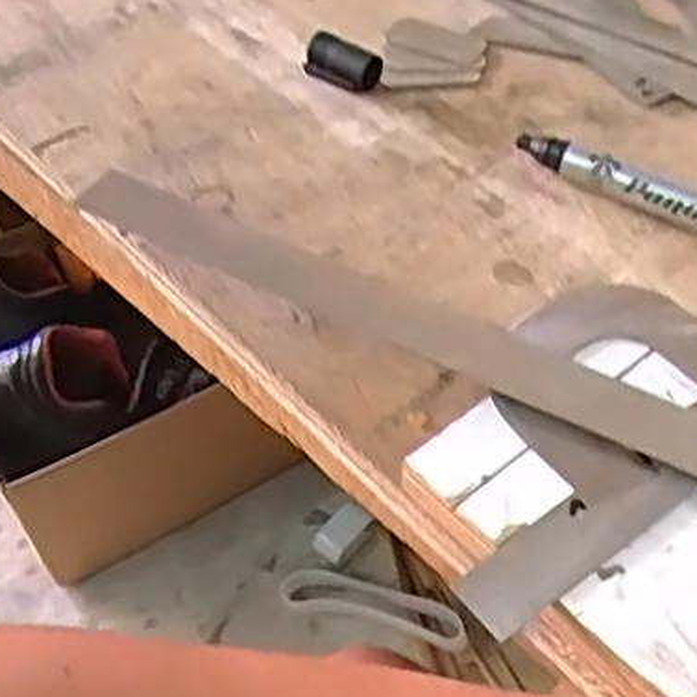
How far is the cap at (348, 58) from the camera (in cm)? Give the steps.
Opposite edges: (306, 48), (380, 80)
Real size ≈ 3.8 cm
Size in the image = √((380 − 306)² + (80 − 48)²) = 81 px
Focal length ≈ 1040 px
Distance = focal length × real size ÷ size in the image = 1040 × 3.8 ÷ 81 = 48.8 cm
